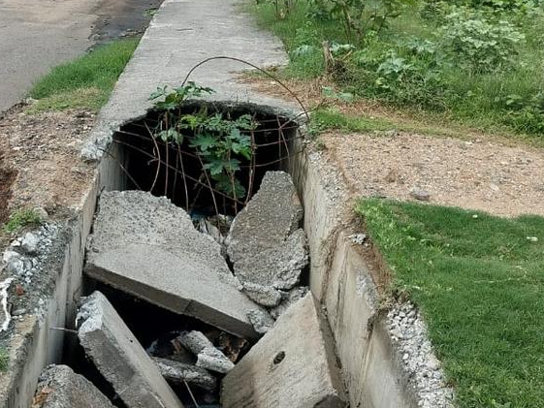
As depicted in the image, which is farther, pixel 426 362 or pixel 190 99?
pixel 190 99

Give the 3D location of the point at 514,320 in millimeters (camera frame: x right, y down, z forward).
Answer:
(923, 446, 3189)

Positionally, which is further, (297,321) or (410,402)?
(297,321)

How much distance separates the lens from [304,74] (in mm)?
6722

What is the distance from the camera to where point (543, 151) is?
5.43 meters

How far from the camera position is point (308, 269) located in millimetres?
5095

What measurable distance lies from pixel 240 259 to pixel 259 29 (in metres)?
4.66

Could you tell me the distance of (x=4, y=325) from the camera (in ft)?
9.95

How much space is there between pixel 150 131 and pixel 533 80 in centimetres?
296

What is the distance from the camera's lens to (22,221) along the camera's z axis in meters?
3.87

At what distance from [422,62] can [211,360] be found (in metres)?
3.43

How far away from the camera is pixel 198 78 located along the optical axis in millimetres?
6721

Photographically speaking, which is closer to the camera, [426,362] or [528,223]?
[426,362]

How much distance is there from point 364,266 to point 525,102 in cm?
283

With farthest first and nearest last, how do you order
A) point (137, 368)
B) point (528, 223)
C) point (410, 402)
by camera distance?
1. point (528, 223)
2. point (137, 368)
3. point (410, 402)

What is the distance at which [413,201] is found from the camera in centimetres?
440

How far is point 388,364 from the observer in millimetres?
3255

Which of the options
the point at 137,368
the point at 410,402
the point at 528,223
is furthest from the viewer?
the point at 528,223

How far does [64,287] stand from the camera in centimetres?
391

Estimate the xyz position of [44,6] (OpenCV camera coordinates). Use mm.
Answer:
(-3354, -2923, 11196)

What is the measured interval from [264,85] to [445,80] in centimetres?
142

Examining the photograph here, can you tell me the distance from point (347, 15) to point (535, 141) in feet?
8.44

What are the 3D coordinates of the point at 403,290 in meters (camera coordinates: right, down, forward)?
(0.54, 0.36, 3.40)
